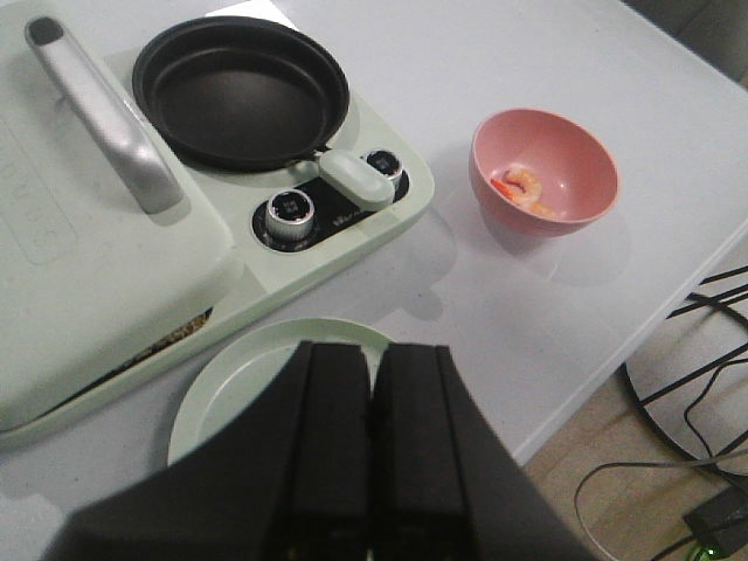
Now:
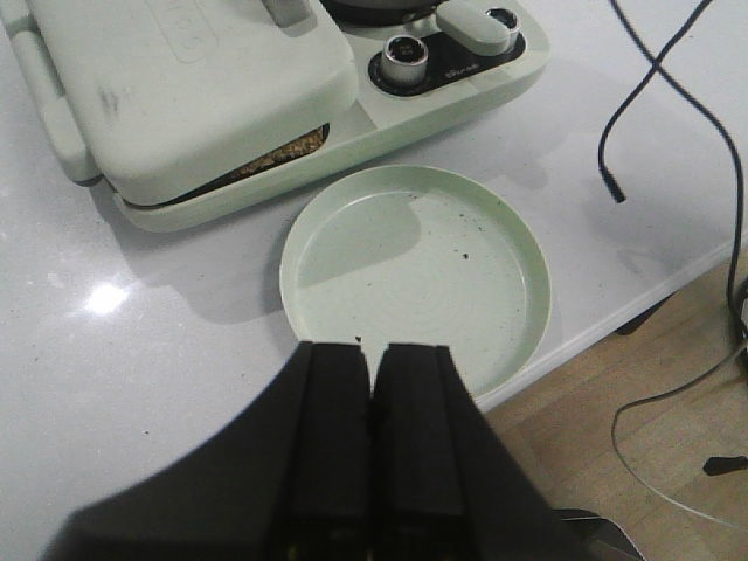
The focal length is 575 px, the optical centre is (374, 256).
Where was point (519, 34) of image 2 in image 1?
[403, 173]
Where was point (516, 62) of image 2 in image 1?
[402, 202]
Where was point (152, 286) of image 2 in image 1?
[19, 499]
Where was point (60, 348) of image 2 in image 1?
out of view
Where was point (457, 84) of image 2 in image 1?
[346, 232]
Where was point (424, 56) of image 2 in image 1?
[311, 211]
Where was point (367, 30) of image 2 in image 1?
[243, 178]
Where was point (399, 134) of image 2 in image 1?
[290, 291]
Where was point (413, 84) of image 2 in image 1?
[301, 238]
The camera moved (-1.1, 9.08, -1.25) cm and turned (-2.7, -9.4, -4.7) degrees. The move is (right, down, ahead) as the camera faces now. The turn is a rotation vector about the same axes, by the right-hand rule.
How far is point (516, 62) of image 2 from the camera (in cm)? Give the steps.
Same point in image 1: (402, 202)
Lens distortion: small
With the camera's turn undone = (402, 202) rotated by (2.7, 9.4, 4.7) degrees = (504, 179)
Parallax in y = 179 − 62 = 117 px
Pixels from centre = 179 − 256 = -77 px
Depth = (focal length × move down − pixels from centre × move ahead) ÷ parallax = (575 × 9.08 − (-77) × (-1.25)) ÷ 117 = (5221 − 96.25) ÷ 117 = 5124.75 ÷ 117 = 43.8 cm
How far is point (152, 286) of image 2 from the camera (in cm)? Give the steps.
Same point in image 1: (19, 499)
Lens distortion: small
With the camera's turn undone = (19, 499) rotated by (2.7, 9.4, 4.7) degrees = (127, 426)
Parallax in y = 426 − 286 = 140 px
Pixels from centre = 426 − 256 = 170 px
Depth = (focal length × move down − pixels from centre × move ahead) ÷ parallax = (575 × 9.08 − 170 × (-1.25)) ÷ 140 = (5221 − (-212.5)) ÷ 140 = 5433.5 ÷ 140 = 38.8 cm
